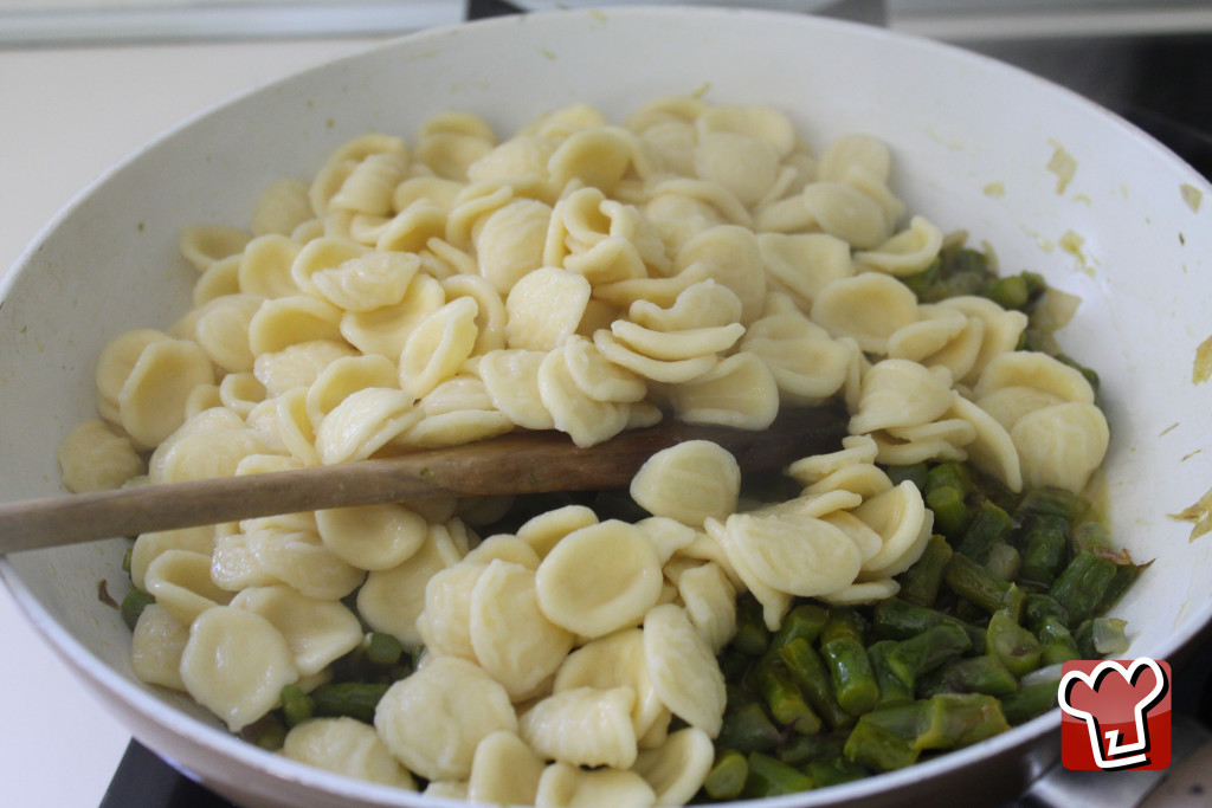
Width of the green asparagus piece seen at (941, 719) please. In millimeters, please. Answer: Something like 9mm.
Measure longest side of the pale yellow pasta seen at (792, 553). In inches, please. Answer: 1.0in, roughly.
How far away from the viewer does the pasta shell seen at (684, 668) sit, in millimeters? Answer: Maybe 223mm.
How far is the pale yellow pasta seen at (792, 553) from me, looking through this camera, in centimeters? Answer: The camera is 23.8cm from the pale yellow pasta seen at (792, 553).
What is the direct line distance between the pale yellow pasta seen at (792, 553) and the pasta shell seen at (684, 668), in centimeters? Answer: Roughly 3.1cm.
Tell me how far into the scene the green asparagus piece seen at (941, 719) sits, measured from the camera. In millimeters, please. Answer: Estimated at 221mm.
